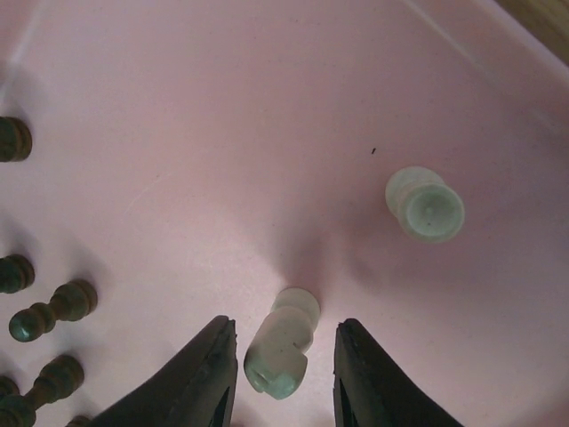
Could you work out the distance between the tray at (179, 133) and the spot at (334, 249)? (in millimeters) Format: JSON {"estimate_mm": 64}
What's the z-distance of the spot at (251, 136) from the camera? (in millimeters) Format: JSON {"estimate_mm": 110}
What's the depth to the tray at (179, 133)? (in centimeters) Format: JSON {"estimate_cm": 11.6}
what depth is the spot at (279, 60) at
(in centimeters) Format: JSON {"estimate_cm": 10.4}
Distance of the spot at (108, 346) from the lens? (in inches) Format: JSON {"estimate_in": 5.6}
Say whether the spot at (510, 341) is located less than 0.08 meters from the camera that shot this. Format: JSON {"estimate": false}
